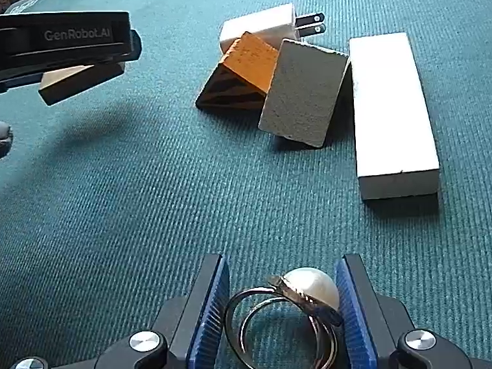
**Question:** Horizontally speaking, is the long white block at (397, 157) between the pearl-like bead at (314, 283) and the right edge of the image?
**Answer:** yes

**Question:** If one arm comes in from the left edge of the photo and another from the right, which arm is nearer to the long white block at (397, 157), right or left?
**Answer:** right

